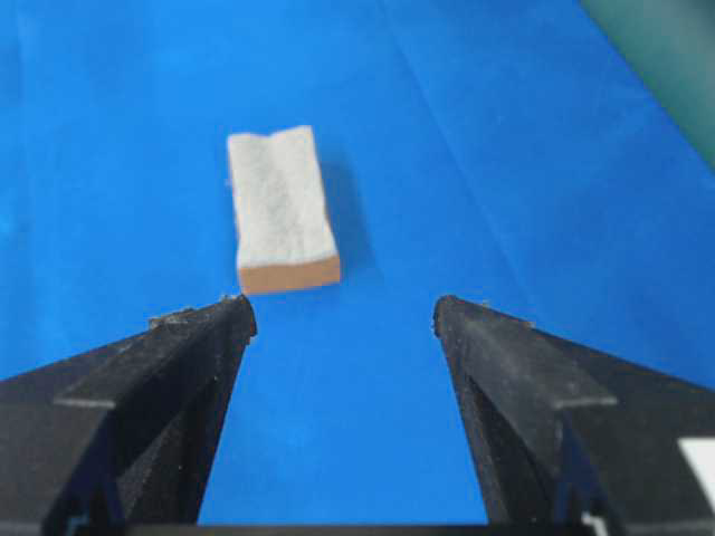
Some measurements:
The camera is separated from the spot at <640, 472> by 6.7 cm.
Measured from the camera, the spot at <570, 334> is 40.0 cm away.
Checking the spot at <641, 204> against the spot at <292, 420>, the one with less depth is the spot at <292, 420>.
